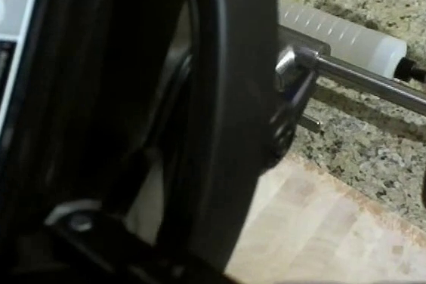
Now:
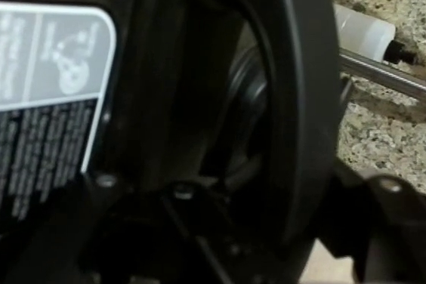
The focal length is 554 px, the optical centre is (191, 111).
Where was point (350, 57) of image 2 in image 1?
[357, 72]
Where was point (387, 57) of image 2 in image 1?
[398, 75]
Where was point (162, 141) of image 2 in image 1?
[104, 112]
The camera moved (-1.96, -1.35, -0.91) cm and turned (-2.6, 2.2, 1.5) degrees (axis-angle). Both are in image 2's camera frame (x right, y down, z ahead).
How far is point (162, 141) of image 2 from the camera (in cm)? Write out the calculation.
In image 1: (104, 112)
Lens distortion: small
With the camera's turn undone = (104, 112) rotated by (2.6, -2.2, -1.5) degrees = (82, 89)
Parallax in x = 82 - 162 = -80 px
Pixels from centre = 82 - 191 = -109 px
Depth = (focal length * move right - pixels from centre * move ahead) / parallax = (554 * (-1.96) - (-109) * (-0.91)) / (-80) = (-1085.84 - 99.19) / (-80) = -1185.03 / (-80) = 14.8 cm
